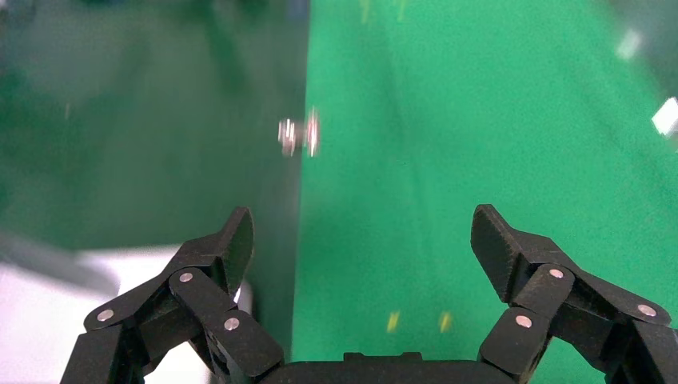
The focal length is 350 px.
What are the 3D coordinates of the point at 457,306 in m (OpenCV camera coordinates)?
(0.137, 0.130, 0.410)

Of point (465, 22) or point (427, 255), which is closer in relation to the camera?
point (427, 255)

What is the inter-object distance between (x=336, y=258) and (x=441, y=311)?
144mm

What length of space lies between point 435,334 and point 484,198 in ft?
0.616

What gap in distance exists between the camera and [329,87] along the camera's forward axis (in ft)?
1.922

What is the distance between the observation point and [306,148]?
547 millimetres

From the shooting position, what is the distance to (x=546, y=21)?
0.605 m

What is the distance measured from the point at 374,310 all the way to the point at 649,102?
1.623 ft

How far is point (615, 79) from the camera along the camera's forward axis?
0.526 meters

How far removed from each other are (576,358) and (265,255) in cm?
38.6

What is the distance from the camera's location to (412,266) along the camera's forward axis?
43.8 centimetres

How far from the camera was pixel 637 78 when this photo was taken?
0.522m

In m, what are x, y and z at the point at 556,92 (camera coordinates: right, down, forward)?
(0.330, -0.159, 0.530)

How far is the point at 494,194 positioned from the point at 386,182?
14.5 centimetres

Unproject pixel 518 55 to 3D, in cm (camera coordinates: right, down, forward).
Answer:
(29.4, -23.3, 57.5)

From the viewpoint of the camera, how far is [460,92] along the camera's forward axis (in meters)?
0.552

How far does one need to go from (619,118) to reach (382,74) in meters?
0.354

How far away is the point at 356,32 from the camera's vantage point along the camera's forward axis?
2.117 feet

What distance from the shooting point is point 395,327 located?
409mm

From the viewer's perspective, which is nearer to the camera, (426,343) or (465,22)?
(426,343)

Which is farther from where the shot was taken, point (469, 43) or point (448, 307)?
point (469, 43)
